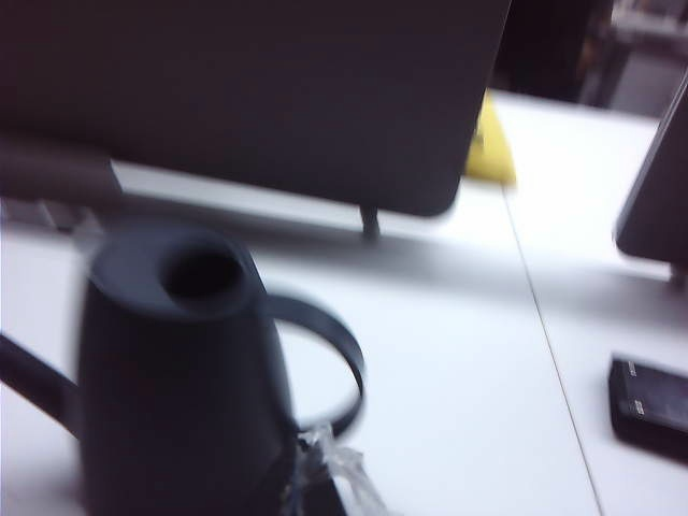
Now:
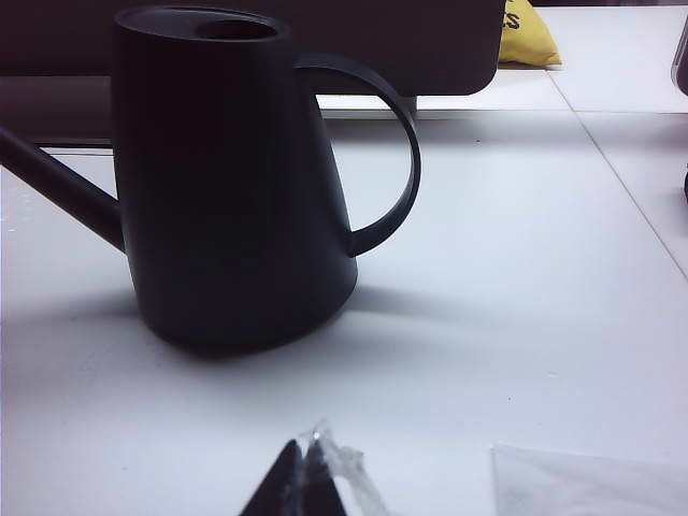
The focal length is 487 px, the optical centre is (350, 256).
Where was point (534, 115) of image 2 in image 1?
[485, 251]
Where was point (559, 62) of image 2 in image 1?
[515, 182]
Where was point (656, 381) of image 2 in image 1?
out of view
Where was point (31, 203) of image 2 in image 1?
out of view
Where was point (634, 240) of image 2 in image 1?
[555, 440]
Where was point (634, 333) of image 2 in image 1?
out of view
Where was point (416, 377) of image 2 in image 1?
out of view
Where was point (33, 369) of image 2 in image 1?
out of view
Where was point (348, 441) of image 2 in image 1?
out of view
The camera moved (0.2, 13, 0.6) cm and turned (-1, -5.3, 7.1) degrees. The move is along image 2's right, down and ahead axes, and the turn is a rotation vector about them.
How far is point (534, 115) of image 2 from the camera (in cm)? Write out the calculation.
Match in image 1: (485, 251)
Lens distortion: small
Corrected for the turn = (485, 251) rotated by (1, 5.3, -7.1) degrees = (533, 222)
Parallax in y = 222 − 115 = 107 px
Pixels from centre = 222 − 256 = -34 px
Depth = (focal length × move down − pixels from centre × move ahead) ÷ parallax = (487 × 13 − (-34) × 0.6) ÷ 107 = (6331 − (-20.4)) ÷ 107 = 6351.4 ÷ 107 = 59.4 cm
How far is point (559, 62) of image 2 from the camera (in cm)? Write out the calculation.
Match in image 1: (515, 182)
Lens distortion: small
Corrected for the turn = (515, 182) rotated by (1, 5.3, -7.1) degrees = (556, 147)
Parallax in y = 147 − 62 = 85 px
Pixels from centre = 147 − 256 = -109 px
Depth = (focal length × move down − pixels from centre × move ahead) ÷ parallax = (487 × 13 − (-109) × 0.6) ÷ 85 = (6331 − (-65.4)) ÷ 85 = 6396.4 ÷ 85 = 75.3 cm
